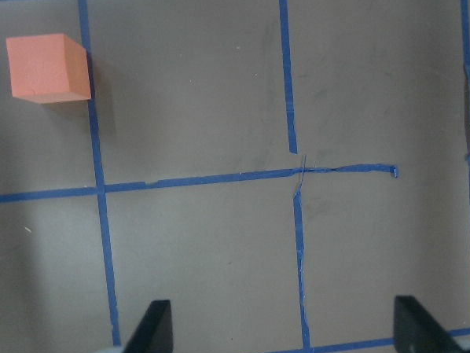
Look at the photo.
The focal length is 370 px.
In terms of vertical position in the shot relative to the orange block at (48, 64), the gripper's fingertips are further down.
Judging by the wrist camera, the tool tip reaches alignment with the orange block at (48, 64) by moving up.
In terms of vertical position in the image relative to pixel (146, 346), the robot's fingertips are further up.
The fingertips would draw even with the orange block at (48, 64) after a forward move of 24 centimeters.
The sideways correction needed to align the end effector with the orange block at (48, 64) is 23 centimeters left.
